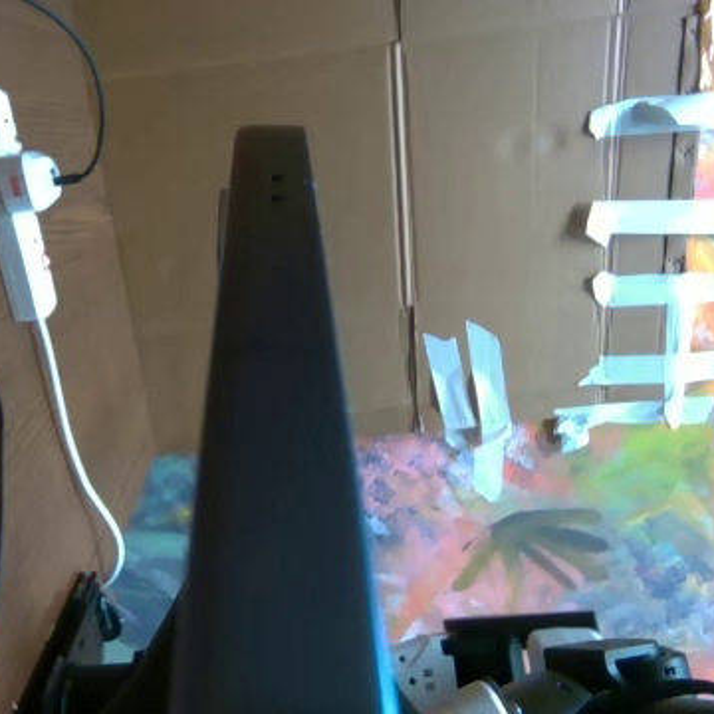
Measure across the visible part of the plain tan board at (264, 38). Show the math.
Physical size ≈ 42.8 cm
Opposite edges: (88, 38), (393, 38)
Apparent size = 393 - 88 = 305 px
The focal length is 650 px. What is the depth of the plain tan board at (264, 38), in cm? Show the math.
Depth = focal length * physical size / apparent size = 650 * 42.8 / 305 = 91.2 cm
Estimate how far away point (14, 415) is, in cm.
58.7
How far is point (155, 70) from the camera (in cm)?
91.4
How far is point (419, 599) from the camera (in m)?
1.218
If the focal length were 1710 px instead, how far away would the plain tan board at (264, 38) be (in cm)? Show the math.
Depth = focal length * physical size / apparent size = 1710 * 42.8 / 305 = 240.0 cm
